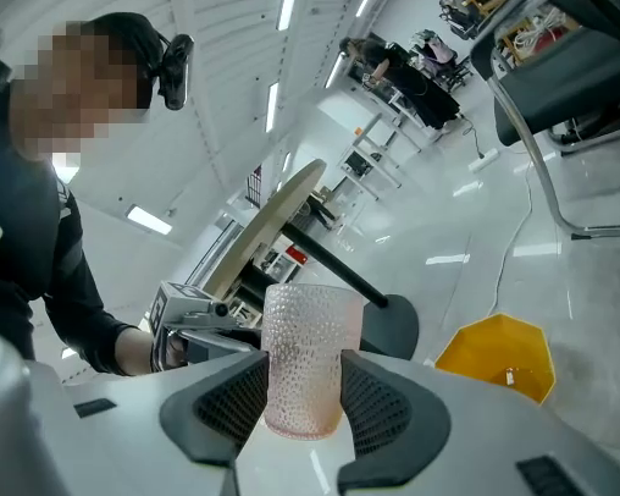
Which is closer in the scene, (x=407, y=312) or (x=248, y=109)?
(x=407, y=312)

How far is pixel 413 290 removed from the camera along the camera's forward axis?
0.911m

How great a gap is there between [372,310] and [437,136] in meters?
2.430

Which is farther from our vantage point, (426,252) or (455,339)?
(426,252)

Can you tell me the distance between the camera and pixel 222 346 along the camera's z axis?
0.132 metres

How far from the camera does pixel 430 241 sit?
103.7cm

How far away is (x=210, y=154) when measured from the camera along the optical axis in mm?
3230

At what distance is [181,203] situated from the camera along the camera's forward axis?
3.381m

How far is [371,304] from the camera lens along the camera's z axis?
1150 millimetres

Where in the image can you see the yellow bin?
(499,358)

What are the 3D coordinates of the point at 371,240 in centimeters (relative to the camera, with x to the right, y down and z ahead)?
(65.1, -8.7, 190.2)

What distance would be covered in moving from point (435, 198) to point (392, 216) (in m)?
0.554

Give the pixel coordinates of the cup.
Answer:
(310, 361)

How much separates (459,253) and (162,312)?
42.51 inches

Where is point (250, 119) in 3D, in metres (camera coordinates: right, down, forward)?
(-1.289, -2.891, 3.565)

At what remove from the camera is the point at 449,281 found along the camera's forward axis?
2.383 feet

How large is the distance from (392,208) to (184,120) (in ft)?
10.265

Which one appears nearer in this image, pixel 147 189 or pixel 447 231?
pixel 447 231

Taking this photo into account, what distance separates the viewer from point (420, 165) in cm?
200.4
